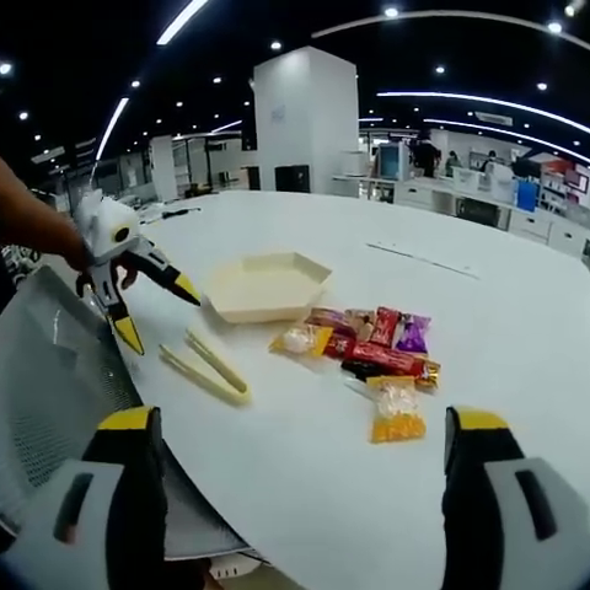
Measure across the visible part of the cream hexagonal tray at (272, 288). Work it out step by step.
Actual size ≈ 20.2 cm
Edges: (205, 292), (324, 283)
Size in pixels = √((324 - 205)² + (292 - 283)²) = 119 px
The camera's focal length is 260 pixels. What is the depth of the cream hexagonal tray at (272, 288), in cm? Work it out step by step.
Depth = focal length · actual size / size in pixels = 260 · 20.2 / 119 = 44.1 cm
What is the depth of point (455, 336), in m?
0.315
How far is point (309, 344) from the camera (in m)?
0.298
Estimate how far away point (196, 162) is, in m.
5.285
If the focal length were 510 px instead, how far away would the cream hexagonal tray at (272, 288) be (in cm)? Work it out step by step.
Depth = focal length · actual size / size in pixels = 510 · 20.2 / 119 = 86.6 cm
